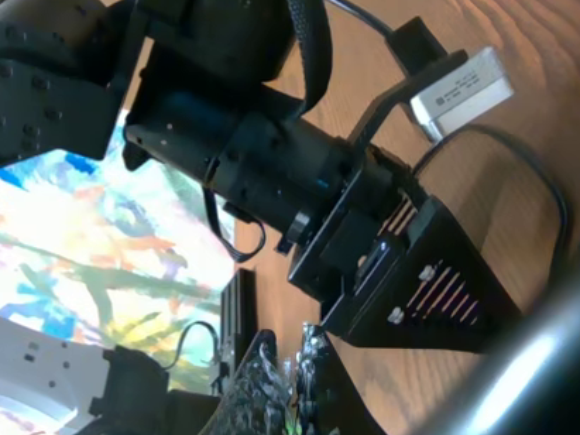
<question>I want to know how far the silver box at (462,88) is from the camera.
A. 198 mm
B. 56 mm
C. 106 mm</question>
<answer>A. 198 mm</answer>
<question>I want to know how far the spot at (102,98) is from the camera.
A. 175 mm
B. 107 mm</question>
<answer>A. 175 mm</answer>
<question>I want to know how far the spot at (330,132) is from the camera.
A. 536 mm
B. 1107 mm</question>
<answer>A. 536 mm</answer>
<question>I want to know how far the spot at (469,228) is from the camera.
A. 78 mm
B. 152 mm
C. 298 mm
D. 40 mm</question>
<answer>C. 298 mm</answer>
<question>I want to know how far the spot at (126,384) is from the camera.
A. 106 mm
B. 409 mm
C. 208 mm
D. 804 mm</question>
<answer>B. 409 mm</answer>
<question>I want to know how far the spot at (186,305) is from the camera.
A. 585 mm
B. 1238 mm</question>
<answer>B. 1238 mm</answer>
